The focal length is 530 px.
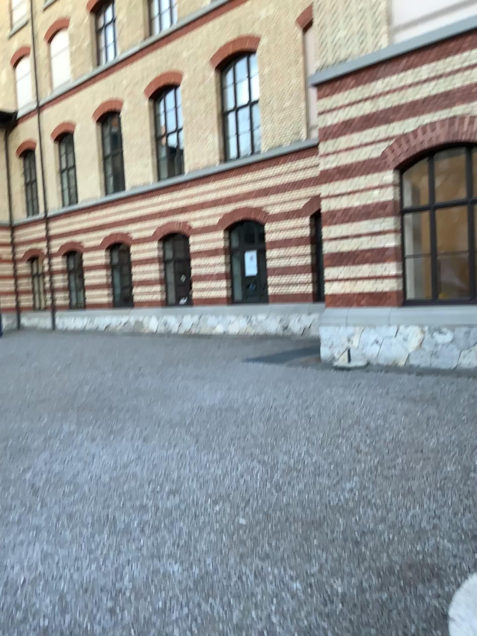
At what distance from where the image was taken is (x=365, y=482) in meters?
3.94

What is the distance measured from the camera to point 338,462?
14.4 feet

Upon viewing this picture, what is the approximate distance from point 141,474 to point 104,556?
1.28m

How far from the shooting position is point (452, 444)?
4.52m

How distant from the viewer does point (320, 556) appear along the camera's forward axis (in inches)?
116

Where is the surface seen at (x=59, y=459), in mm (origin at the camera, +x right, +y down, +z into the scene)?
(-1617, 1351, 4805)

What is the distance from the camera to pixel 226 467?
444 centimetres

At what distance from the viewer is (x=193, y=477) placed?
14.0 ft

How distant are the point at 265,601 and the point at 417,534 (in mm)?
1080

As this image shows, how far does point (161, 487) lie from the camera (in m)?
4.09

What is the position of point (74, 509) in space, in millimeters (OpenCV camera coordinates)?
(-1161, 1413, 3764)

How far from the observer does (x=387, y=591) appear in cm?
259

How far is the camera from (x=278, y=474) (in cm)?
422

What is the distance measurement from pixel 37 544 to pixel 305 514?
171 centimetres

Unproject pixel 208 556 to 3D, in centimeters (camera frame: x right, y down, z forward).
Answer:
(-16, 141, 303)
